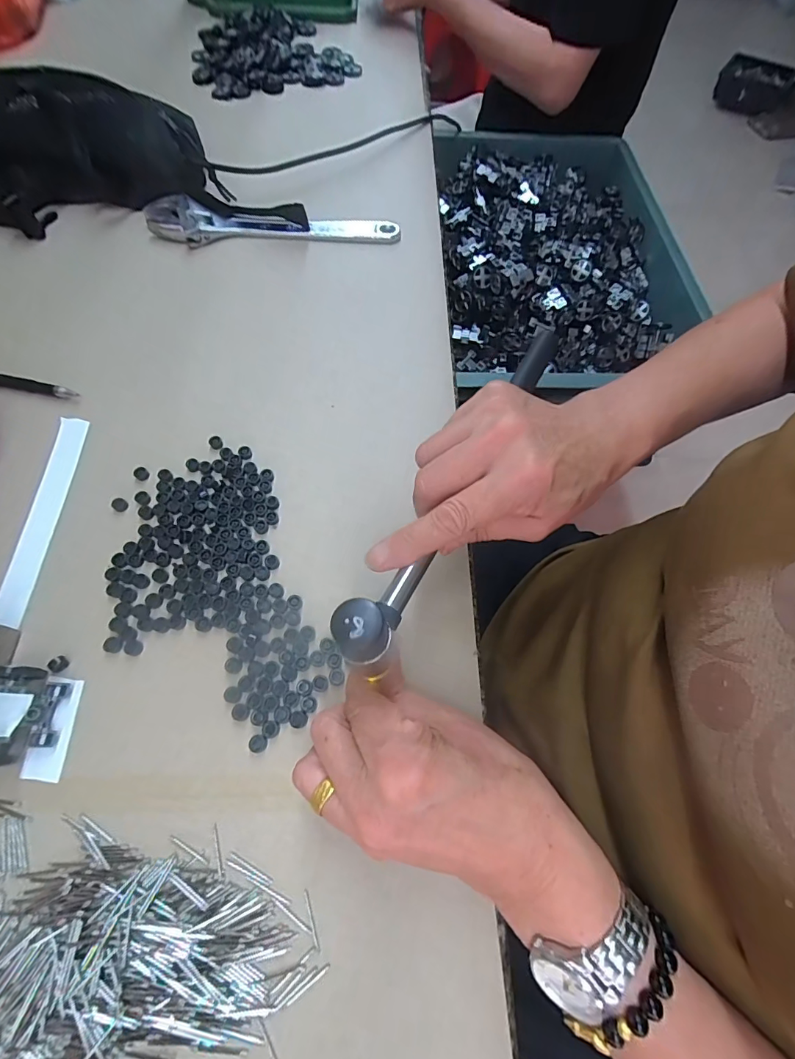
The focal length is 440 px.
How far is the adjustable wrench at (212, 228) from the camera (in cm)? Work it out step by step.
Edges: (144, 212), (397, 242)
Physical span across the line of sight ≈ 24.9 cm
Span in the image = √((397 - 144)² + (242 - 212)²) = 255 px
Distance from the camera = focal length × physical span / span in the image = 440 × 24.9 / 255 = 43.0 cm
